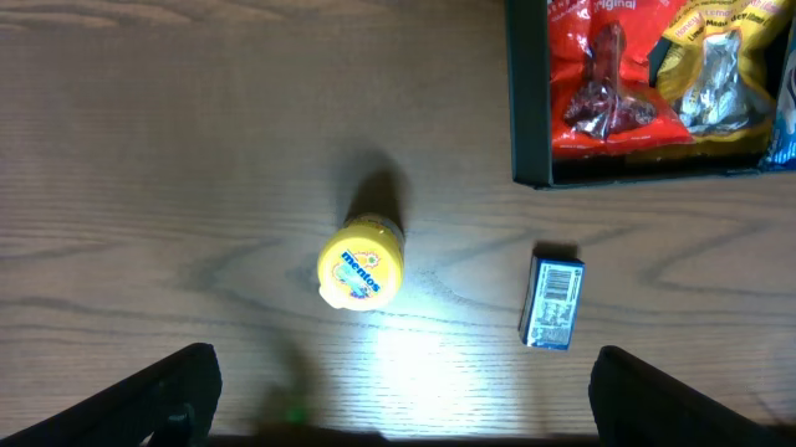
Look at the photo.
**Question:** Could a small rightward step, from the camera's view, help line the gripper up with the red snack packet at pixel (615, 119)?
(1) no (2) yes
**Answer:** 2

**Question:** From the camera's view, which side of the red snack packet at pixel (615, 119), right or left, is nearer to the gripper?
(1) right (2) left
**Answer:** 2

